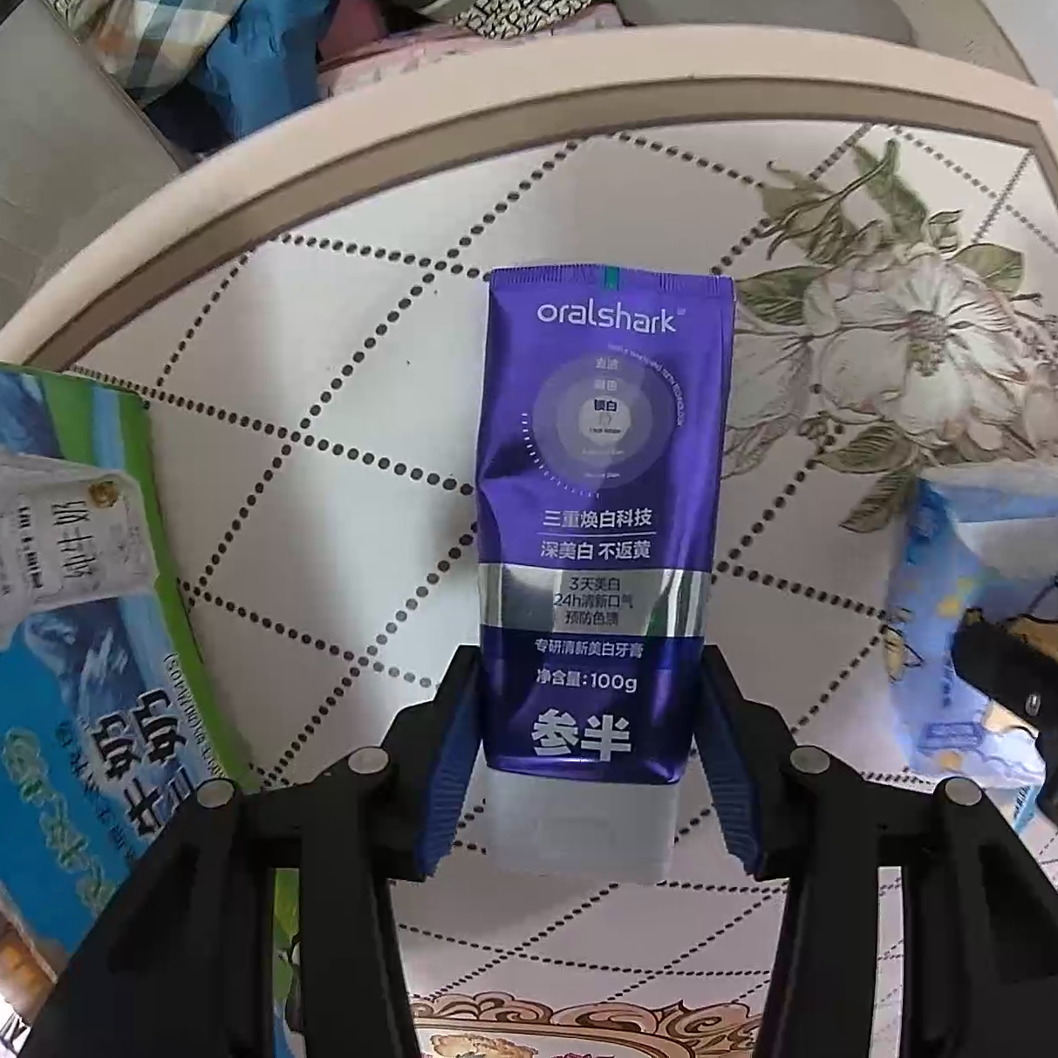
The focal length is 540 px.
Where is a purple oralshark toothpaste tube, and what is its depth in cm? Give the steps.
Pixel: (604, 483)
Edges: (477, 515), (715, 532)
Size in pixels = √((715 − 477)² + (532 − 515)²) = 239 px
Physical size ≈ 4.4 cm
Distance from the camera = focal length × physical size / size in pixels = 540 × 4.4 / 239 = 9.9 cm
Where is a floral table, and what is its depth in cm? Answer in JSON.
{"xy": [320, 413], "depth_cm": 11.6}
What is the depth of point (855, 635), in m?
0.12
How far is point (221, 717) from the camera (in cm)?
12.0
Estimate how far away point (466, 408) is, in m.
0.12
